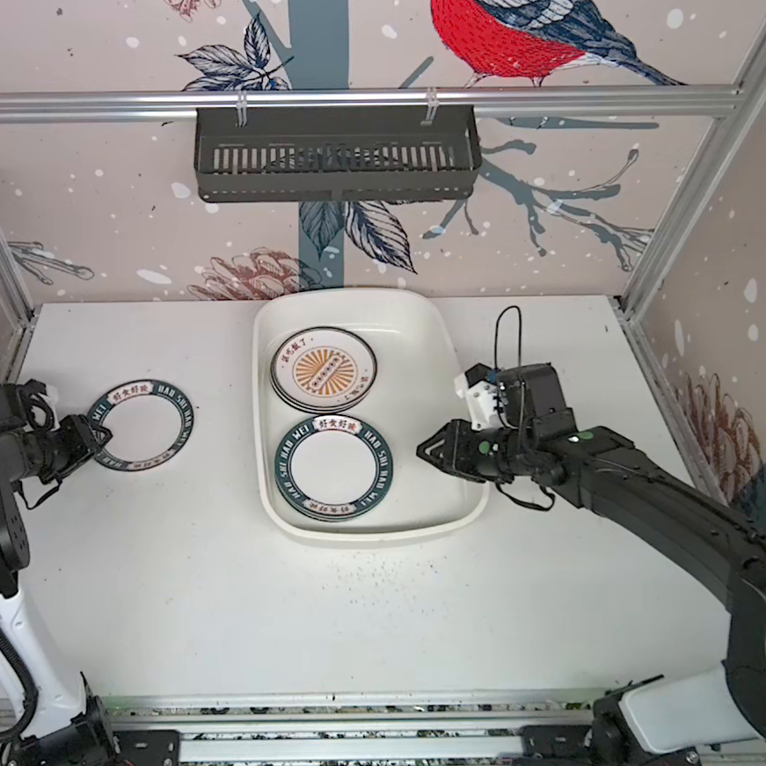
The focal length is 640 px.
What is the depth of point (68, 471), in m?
0.928
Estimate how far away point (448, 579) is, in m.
0.902
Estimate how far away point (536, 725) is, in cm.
81.2
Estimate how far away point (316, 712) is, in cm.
80.7
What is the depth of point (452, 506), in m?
0.962
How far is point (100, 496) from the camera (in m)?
0.982
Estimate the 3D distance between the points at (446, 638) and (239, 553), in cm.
30.7
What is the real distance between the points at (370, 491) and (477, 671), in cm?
27.2
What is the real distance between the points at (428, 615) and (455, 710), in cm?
11.5
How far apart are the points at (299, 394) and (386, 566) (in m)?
0.318
